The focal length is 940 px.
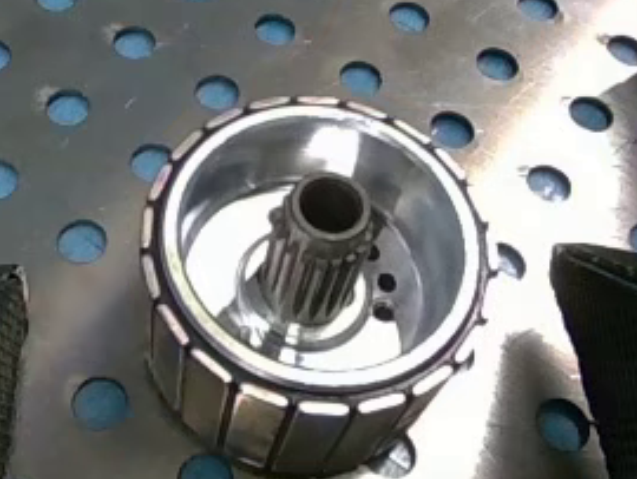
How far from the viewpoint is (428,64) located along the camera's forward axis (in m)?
0.14

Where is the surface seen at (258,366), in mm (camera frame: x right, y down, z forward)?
(-6, 12, 91)

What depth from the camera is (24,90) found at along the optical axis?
130 mm

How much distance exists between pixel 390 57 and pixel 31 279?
0.06 metres

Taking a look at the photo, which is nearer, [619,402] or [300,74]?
[619,402]

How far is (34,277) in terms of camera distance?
0.379 feet

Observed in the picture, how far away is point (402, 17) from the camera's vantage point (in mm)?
149

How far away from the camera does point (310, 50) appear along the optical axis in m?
0.14

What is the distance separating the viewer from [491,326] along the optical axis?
12.3cm

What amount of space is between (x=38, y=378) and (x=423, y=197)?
0.162 ft

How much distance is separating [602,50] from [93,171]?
8.2 cm

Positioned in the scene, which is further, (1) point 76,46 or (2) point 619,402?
(1) point 76,46

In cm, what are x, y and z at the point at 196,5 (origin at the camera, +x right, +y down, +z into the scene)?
(-1.9, -3.7, 14.3)

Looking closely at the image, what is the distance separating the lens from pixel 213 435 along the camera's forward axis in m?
0.10

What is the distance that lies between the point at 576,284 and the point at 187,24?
0.228 feet

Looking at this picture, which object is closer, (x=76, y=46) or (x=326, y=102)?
(x=326, y=102)

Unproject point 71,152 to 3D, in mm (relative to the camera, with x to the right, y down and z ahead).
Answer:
(-34, -12, 126)

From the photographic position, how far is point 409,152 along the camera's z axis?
102 mm

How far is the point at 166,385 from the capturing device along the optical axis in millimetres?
103

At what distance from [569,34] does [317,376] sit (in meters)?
0.09

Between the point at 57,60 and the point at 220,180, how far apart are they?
47mm
